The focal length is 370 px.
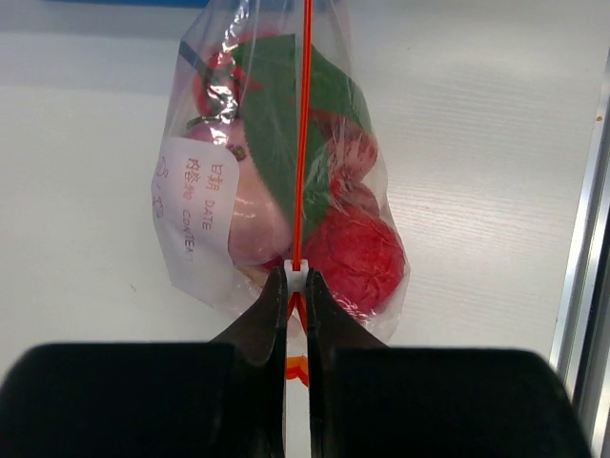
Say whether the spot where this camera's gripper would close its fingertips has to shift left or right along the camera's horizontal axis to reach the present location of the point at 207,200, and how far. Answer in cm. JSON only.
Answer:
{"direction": "left", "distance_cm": 4.0}

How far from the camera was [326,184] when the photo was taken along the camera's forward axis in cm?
17.5

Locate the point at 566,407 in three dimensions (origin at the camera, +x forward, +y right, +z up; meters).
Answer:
(0.031, 0.022, -0.015)

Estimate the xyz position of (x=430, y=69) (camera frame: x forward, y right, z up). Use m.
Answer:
(0.341, 0.115, 0.151)

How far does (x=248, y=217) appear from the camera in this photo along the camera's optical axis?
157mm

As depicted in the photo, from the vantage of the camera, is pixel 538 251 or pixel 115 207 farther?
pixel 115 207

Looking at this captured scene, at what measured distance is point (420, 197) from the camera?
1.111 feet

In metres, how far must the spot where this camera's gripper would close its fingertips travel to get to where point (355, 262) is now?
0.035

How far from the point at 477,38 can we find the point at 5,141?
0.485 m

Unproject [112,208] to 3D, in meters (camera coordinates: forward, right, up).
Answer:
(0.373, -0.196, 0.024)

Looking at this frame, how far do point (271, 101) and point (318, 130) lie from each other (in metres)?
0.026

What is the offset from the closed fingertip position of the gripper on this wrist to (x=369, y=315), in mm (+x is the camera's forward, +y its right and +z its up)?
(25, 31, -20)

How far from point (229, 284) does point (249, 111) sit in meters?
0.080

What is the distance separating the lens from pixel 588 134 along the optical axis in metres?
0.325

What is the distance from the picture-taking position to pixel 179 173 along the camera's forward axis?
162 mm

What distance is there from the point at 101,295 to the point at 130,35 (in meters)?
0.266

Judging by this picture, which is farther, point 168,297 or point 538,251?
point 168,297

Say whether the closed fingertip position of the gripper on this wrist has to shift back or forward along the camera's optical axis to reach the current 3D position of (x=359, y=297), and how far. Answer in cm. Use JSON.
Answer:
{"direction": "forward", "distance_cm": 2.3}

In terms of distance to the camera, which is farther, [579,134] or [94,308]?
[94,308]

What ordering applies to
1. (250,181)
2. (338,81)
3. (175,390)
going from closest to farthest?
(175,390)
(250,181)
(338,81)

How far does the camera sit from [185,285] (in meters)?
0.175

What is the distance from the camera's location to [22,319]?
0.380m

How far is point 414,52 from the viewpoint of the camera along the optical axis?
1.126 ft

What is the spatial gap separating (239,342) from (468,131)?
32.4 centimetres

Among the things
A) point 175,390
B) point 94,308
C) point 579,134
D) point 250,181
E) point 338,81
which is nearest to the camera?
point 175,390

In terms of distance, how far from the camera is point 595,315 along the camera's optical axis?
31.8cm

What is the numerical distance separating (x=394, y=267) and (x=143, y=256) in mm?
277
